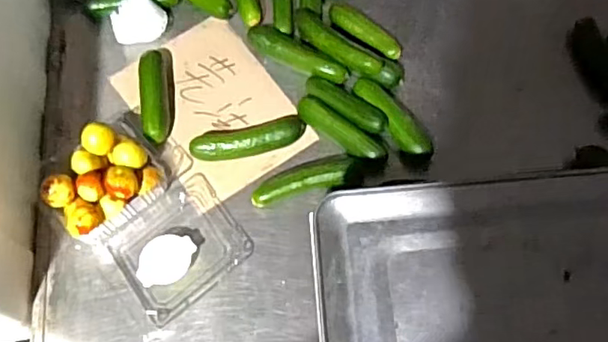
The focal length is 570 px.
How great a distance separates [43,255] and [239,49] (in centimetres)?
34.0

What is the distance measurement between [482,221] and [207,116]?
1.156 ft

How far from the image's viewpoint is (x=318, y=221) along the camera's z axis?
1.630 feet

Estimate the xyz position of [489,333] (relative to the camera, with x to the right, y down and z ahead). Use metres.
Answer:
(0.151, 0.133, 0.466)

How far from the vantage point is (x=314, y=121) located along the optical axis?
656 mm

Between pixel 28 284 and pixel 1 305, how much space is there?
0.047 metres

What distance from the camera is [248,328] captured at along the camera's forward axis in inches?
22.59

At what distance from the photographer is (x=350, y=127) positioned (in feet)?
2.102

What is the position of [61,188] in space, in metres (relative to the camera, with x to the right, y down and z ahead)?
(-0.254, 0.018, 0.591)

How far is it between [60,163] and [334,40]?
0.338m

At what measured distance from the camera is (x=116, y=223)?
1.986ft

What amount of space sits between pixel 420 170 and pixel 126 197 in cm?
32.7

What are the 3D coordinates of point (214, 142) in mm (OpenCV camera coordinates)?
(-102, -33, 648)

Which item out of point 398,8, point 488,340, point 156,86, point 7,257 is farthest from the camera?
point 398,8

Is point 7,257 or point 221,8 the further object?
point 221,8

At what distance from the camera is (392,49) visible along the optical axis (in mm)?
701

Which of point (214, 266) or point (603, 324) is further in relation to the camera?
point (214, 266)

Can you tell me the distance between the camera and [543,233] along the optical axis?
0.496 metres

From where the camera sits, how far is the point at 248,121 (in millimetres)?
684

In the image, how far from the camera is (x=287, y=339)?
0.566 meters

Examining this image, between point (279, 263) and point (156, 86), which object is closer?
point (279, 263)

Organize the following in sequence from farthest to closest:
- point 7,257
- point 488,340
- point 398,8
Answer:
point 398,8
point 7,257
point 488,340

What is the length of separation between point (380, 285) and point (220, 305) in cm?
18.7
